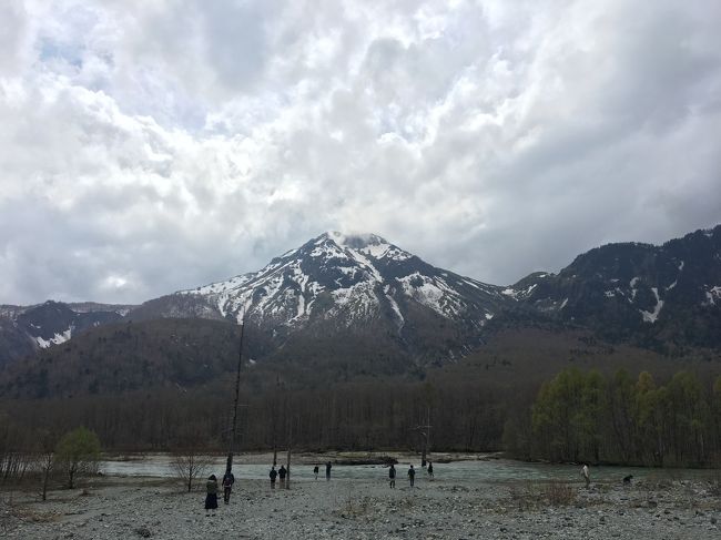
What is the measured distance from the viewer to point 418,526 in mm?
29188

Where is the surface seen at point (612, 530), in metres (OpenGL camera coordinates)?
(12.22, -12.62, -26.44)

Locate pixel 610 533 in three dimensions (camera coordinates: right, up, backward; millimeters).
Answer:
(11718, -12367, -25578)

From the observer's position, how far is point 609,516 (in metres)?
31.2

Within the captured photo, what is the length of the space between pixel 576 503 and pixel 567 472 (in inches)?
1759

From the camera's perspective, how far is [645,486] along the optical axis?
51.9m

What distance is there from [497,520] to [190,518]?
714 inches

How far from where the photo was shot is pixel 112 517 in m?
35.3

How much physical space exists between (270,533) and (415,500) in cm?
1815

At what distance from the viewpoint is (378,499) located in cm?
4359

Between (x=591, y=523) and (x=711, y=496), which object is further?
(x=711, y=496)

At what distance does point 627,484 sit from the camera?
180 ft

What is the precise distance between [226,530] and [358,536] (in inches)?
285

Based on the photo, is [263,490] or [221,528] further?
[263,490]

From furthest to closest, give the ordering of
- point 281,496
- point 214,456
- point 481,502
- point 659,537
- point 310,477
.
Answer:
point 310,477 → point 214,456 → point 281,496 → point 481,502 → point 659,537

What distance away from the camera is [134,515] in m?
36.1

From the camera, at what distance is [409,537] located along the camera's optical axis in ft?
84.4

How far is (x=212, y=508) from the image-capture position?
36188mm

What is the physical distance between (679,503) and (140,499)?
137 ft

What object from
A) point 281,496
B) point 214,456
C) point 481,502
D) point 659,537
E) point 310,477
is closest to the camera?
point 659,537

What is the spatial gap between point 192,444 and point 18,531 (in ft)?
77.3

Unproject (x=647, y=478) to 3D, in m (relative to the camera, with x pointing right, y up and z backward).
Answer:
(33.02, -24.01, -62.88)

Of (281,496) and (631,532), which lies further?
(281,496)
